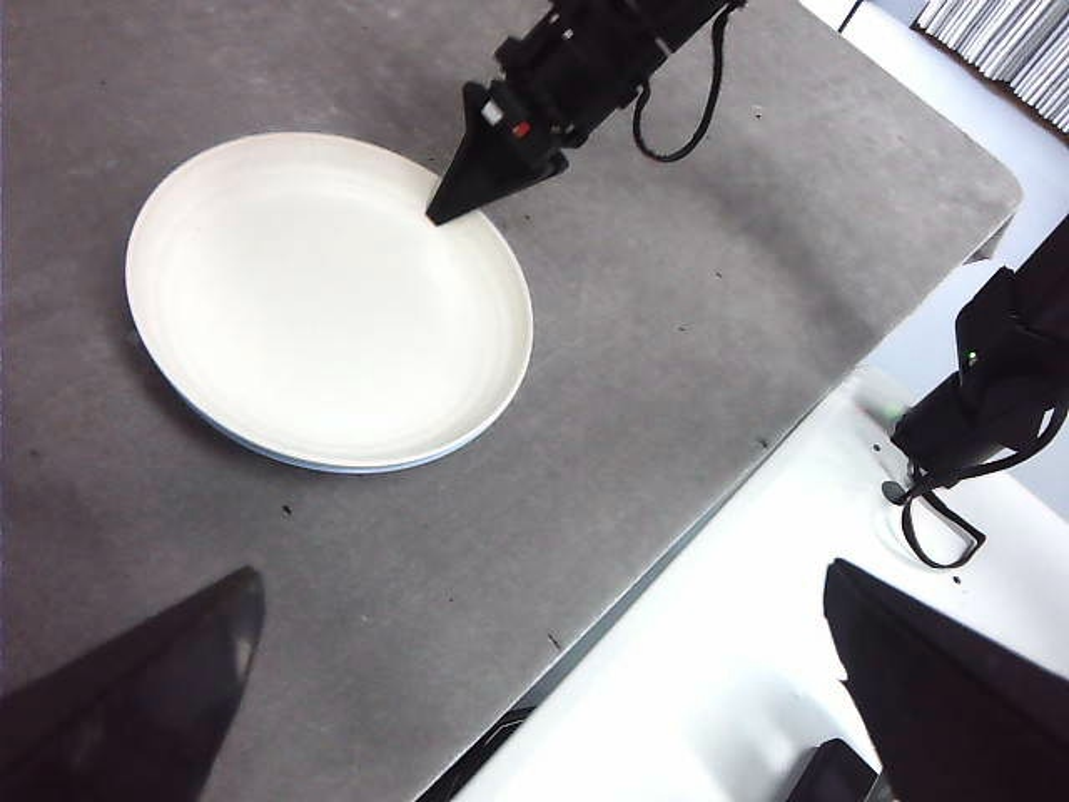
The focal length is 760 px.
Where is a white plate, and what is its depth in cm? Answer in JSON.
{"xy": [324, 303], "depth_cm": 45.3}
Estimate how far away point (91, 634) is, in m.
0.344
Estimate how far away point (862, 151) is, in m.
0.816
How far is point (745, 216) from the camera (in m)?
0.685
